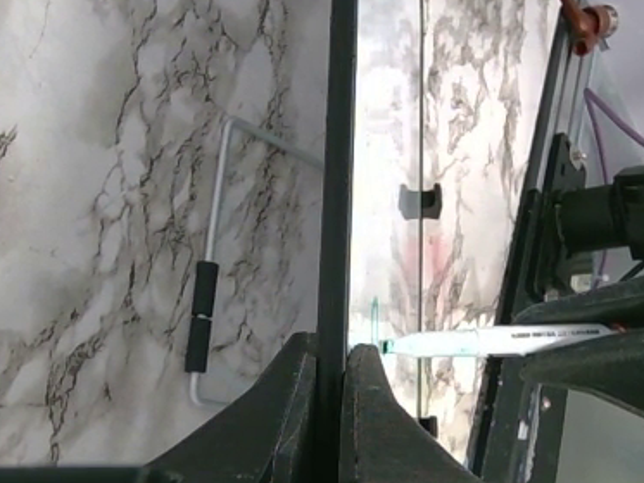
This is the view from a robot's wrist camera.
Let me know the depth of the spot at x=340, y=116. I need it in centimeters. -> Its depth is about 15 centimeters.
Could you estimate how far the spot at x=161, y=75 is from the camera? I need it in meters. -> Approximately 0.33 meters.
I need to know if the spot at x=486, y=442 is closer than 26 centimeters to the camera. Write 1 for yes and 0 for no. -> 0
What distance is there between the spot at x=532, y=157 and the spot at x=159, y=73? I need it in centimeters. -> Best guess: 42 centimeters.
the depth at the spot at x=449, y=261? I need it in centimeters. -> The depth is 51 centimeters.
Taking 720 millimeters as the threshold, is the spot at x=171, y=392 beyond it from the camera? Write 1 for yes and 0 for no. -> 0
